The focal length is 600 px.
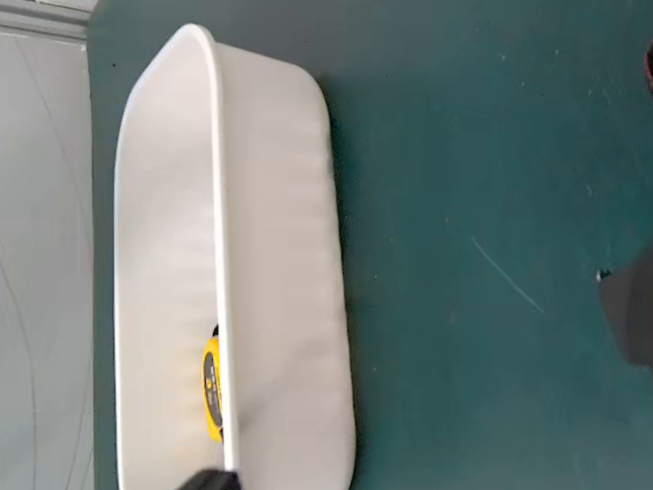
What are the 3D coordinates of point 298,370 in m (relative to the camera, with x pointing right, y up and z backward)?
(-0.008, -0.051, -0.291)

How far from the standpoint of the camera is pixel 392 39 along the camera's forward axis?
28.7 cm

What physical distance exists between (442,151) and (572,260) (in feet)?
0.269

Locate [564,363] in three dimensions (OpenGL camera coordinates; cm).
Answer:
(8.1, -3.8, -19.8)

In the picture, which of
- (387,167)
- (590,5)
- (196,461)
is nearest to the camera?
(590,5)

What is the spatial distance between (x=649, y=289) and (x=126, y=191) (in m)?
0.344

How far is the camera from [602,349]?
7.23 inches

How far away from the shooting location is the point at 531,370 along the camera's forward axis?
0.693ft

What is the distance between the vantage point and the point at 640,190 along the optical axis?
0.169 m

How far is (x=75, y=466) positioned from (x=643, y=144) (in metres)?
0.735

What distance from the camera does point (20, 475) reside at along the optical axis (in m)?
0.752

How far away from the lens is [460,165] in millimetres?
245

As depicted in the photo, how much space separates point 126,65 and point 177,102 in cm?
33.1

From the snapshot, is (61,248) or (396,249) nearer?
(396,249)

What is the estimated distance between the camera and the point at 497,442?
0.226m

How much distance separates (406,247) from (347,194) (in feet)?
0.187

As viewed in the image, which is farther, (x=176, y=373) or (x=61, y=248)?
(x=61, y=248)

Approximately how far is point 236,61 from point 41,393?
1.872ft

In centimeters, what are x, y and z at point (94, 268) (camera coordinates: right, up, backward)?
(-24.2, -1.8, -78.7)

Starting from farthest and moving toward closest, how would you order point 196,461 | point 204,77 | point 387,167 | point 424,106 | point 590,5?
1. point 196,461
2. point 204,77
3. point 387,167
4. point 424,106
5. point 590,5

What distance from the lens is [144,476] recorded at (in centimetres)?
39.2

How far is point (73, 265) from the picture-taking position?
31.27 inches

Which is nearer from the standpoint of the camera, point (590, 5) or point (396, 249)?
point (590, 5)
